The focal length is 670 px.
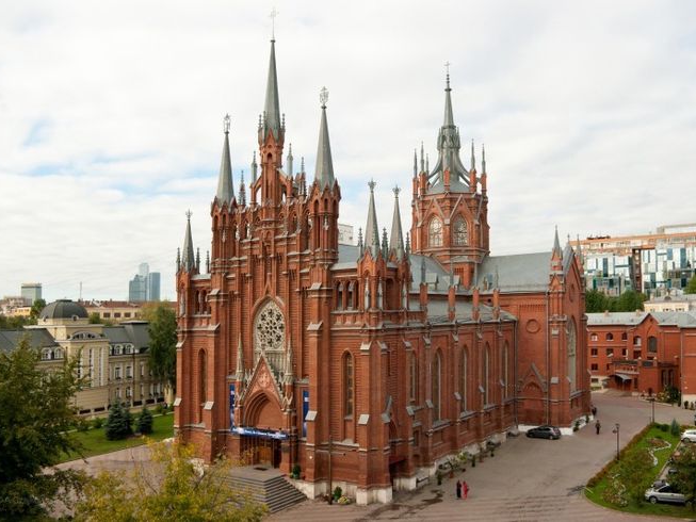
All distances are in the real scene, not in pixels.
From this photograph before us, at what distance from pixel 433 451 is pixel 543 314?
19851 millimetres

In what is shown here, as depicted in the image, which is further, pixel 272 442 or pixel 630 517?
pixel 272 442

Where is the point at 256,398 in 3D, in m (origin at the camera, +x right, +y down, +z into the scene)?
(-5.59, 8.42, 40.90)

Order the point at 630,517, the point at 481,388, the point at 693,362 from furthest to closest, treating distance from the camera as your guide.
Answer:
the point at 693,362 > the point at 481,388 > the point at 630,517

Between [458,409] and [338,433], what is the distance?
1119 centimetres

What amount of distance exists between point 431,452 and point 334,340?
993 cm

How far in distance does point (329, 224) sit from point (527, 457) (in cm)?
2247

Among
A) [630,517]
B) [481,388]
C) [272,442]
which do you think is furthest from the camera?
[481,388]

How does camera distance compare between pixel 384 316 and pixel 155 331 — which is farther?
pixel 155 331

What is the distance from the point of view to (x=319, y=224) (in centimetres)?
3880

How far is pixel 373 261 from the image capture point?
120ft

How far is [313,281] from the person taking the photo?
3850 cm

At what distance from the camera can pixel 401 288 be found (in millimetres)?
38687

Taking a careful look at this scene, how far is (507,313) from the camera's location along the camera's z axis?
5703 centimetres

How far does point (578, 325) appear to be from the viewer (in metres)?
61.2

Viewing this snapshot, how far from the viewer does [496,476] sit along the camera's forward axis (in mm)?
41508

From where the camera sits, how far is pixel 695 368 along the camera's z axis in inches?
2686

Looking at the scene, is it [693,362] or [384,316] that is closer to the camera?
[384,316]

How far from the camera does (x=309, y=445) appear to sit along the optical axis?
37124 millimetres

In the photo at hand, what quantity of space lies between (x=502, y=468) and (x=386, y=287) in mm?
15470

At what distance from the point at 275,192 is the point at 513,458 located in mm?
24709

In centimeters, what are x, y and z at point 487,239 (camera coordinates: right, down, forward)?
(1363, -213, 6488)

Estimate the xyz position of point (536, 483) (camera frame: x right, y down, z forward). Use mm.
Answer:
(11337, 13353, 39864)
